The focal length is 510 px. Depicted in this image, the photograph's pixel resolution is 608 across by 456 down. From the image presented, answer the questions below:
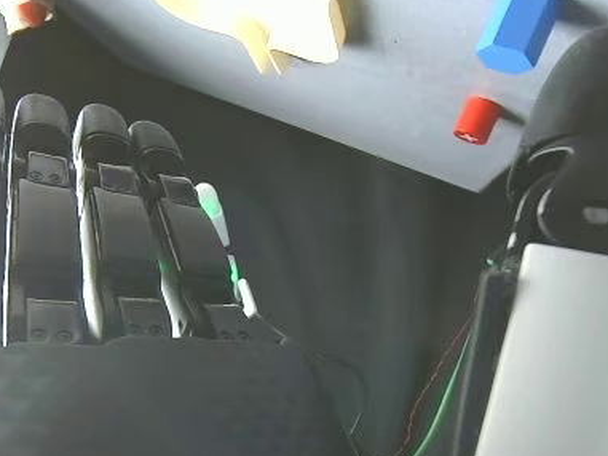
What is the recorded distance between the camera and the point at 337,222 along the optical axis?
0.947 m

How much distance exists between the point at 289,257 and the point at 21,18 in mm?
545

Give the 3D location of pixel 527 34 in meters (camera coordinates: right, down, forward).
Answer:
(0.115, -0.099, 0.296)

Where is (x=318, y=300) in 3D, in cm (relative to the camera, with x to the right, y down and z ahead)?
(2.5, 12.9, 91.0)

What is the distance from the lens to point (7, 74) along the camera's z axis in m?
0.697

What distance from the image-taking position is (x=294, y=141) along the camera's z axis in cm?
96.2

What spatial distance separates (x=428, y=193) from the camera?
99.1 centimetres

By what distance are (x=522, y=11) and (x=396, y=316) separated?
0.695m

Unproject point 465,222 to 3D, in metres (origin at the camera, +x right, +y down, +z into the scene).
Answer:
(0.292, -0.007, 0.994)

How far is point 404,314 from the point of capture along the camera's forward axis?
3.079 feet

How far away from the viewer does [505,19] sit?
0.980 ft

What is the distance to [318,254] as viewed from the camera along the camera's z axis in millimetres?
928

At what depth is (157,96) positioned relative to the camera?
922 mm

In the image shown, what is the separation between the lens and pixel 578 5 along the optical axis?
0.304 meters
